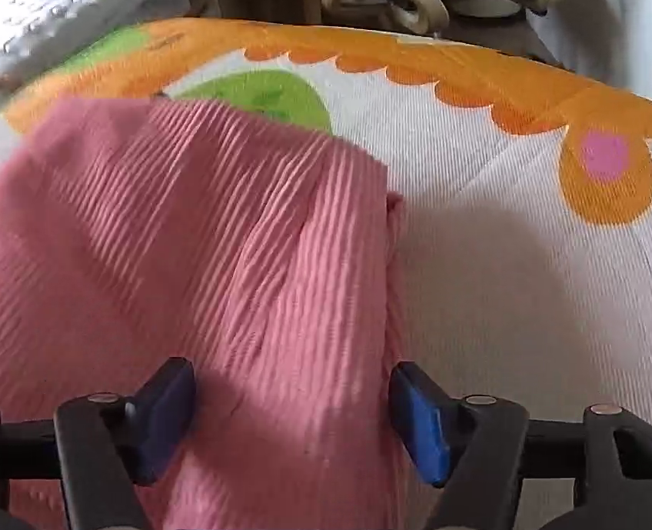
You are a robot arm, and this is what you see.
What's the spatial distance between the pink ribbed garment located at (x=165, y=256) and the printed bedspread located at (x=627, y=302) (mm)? roughly 150 mm
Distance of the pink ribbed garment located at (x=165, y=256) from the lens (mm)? 169 mm from the camera.
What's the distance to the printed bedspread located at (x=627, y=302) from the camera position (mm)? About 173 mm from the camera.
